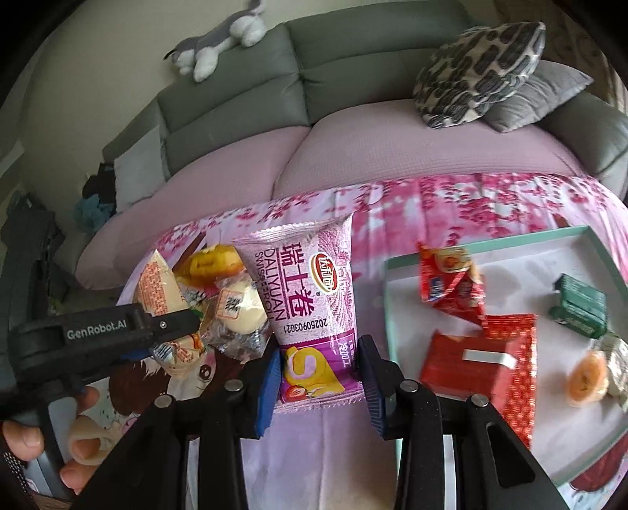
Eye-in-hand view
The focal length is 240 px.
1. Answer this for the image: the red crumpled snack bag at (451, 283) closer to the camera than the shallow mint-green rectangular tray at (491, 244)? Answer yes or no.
yes
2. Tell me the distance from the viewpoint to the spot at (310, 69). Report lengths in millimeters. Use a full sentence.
Along the camera's viewing axis, the spot at (310, 69) is 683 mm out.
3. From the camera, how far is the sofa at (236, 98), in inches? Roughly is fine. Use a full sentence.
The z-distance from the camera to the sofa at (236, 98) is 31 in.
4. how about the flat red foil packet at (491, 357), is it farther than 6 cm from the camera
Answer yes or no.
yes
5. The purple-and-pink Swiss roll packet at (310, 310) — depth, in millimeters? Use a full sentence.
Measured from the camera, the purple-and-pink Swiss roll packet at (310, 310) is 104 mm away.
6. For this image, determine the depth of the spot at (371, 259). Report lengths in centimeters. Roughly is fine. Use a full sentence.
Along the camera's viewing axis, the spot at (371, 259) is 26 cm out.
